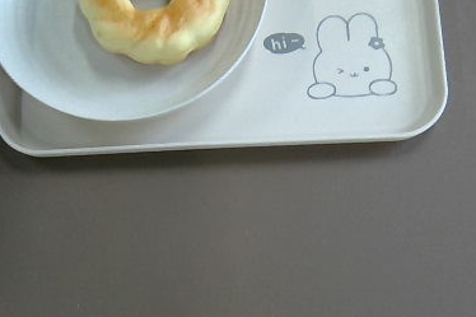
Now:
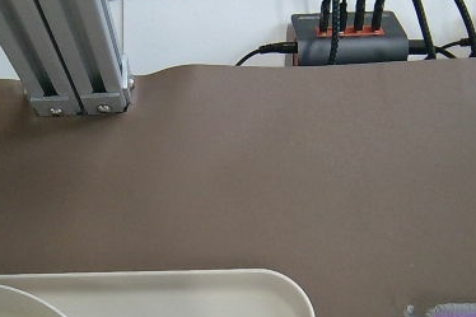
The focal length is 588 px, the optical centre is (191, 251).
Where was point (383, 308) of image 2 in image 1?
out of view
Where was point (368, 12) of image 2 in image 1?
out of view
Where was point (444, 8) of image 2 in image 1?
out of view
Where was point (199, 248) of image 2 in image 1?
out of view
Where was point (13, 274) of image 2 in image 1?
out of view
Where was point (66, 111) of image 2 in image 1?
out of view
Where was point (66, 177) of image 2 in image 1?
out of view
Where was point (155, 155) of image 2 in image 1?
out of view
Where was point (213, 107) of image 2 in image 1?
out of view
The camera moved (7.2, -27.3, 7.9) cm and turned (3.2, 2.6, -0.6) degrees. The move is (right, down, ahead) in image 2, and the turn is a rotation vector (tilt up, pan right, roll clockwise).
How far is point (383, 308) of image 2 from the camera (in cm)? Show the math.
In image 1: out of view, so can't triangulate
Depth by eye ≈ 36.8 cm
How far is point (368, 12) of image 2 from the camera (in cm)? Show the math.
In image 1: out of view, so can't triangulate
Depth by eye ≈ 51.6 cm
